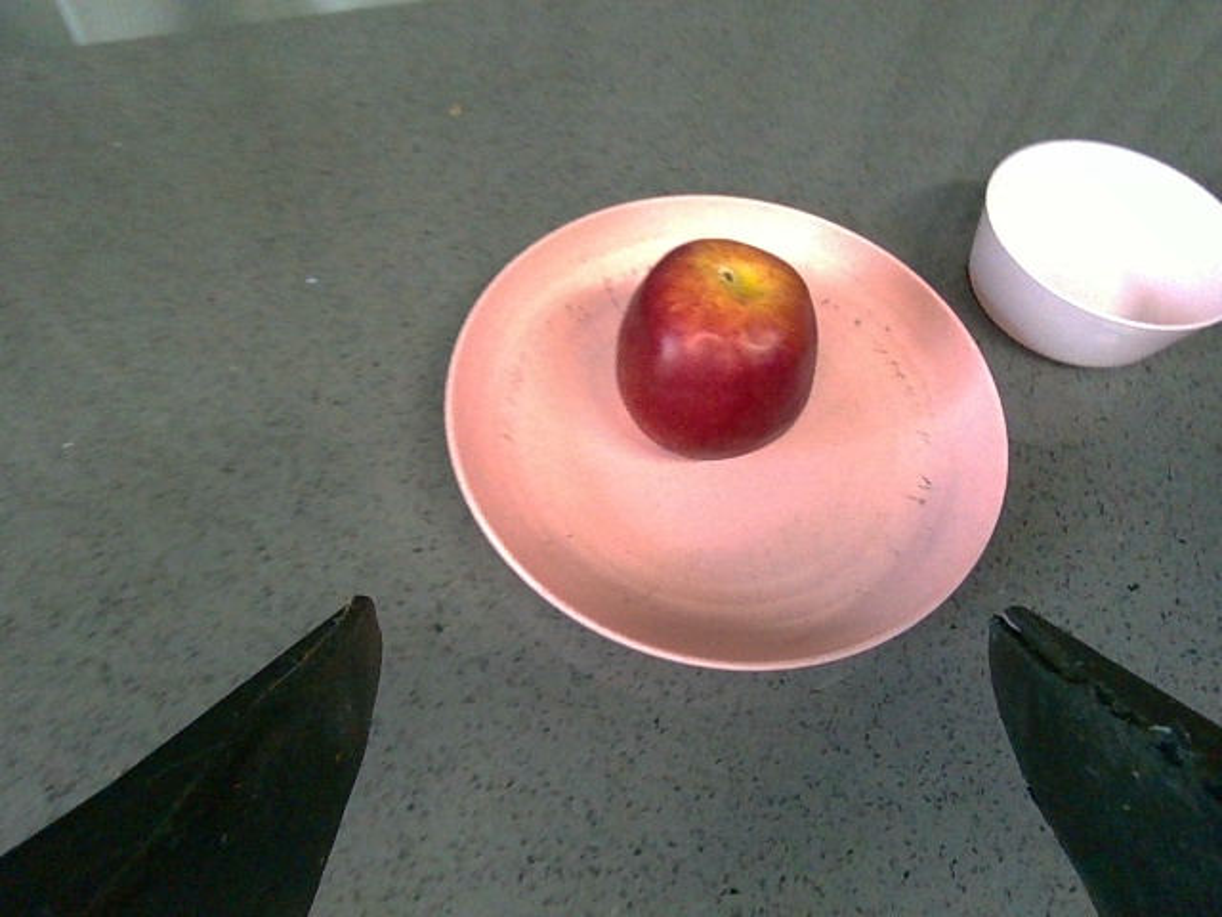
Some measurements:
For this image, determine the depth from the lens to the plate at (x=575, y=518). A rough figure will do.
12 inches
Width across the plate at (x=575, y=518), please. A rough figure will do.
9 inches
